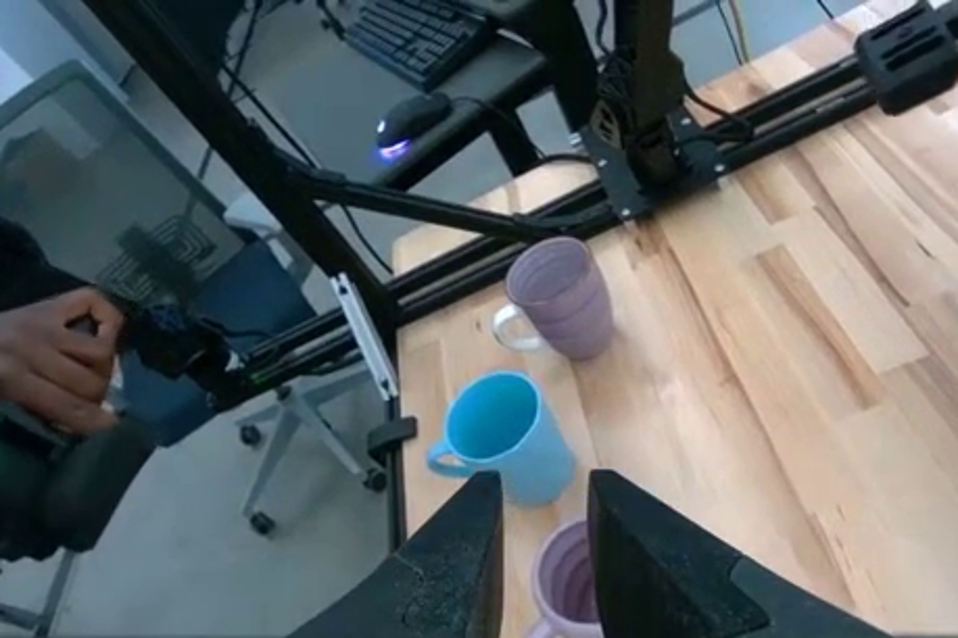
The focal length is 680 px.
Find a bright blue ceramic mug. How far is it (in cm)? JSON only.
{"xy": [499, 395], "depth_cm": 58.7}
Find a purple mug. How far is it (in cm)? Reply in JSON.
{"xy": [564, 572], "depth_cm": 47.1}
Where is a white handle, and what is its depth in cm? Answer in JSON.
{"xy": [522, 345], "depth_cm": 67.5}
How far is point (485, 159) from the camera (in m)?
1.897
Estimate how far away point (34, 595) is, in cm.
227.5
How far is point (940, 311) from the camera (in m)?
0.538
